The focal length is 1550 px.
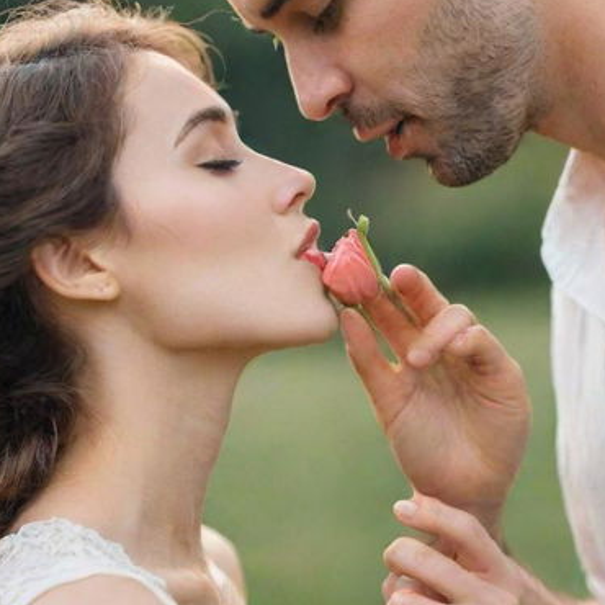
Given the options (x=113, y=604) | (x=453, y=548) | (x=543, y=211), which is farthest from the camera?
(x=543, y=211)

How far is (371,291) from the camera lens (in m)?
2.61

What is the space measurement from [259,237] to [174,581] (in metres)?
0.56

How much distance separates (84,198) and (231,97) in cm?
724

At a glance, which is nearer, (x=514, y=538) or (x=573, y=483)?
(x=573, y=483)

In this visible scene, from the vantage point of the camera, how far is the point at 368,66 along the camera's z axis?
284cm

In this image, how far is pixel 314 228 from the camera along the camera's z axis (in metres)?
2.54

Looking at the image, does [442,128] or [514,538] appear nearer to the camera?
[442,128]

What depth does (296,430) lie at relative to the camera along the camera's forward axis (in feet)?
24.3

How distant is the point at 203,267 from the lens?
2.44 m

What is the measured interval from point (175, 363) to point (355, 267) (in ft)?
1.10

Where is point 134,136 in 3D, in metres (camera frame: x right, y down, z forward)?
(-0.27, -0.27, 2.48)

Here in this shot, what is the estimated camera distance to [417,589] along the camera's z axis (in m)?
2.53

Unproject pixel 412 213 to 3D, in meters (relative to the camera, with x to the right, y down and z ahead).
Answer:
(0.64, -0.52, 9.00)

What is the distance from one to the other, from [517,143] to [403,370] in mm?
527

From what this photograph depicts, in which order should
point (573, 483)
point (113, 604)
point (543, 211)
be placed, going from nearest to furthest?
point (113, 604) → point (573, 483) → point (543, 211)

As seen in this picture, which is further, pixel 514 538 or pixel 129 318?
pixel 514 538

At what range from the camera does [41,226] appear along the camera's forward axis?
2.44 meters

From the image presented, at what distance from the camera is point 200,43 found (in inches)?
110

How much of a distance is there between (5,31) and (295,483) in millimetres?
4526

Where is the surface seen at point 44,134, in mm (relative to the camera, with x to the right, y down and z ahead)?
(-406, -265, 2456)

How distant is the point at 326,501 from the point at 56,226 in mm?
4580

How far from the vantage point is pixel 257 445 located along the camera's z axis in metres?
7.36
